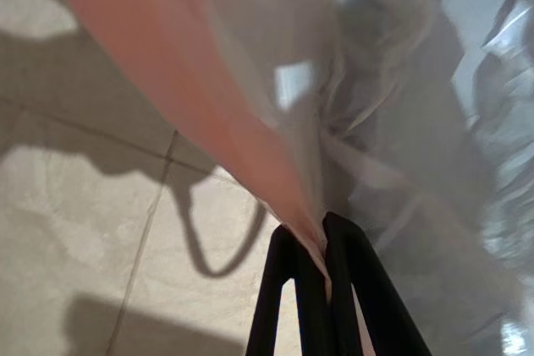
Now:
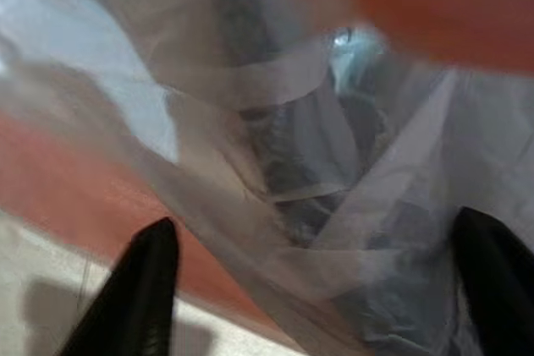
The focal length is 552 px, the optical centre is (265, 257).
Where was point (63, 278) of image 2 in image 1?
[106, 294]
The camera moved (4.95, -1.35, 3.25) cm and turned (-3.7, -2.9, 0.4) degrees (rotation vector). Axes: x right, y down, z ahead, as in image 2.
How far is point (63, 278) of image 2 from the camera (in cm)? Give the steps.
In image 1: (106, 294)
Lens distortion: small
Corrected for the turn = (106, 294) rotated by (3.7, 2.9, -0.4) degrees = (136, 259)
Shift in x = 136 - 63 = 73 px
Pixels from centre = 136 - 265 = -129 px
Depth = (focal length * move right - pixels from centre * move ahead) / shift = (552 * 4.95 - (-129) * 3.25) / 73 = (2732.4 - (-419.25)) / 73 = 3151.65 / 73 = 43.2 cm
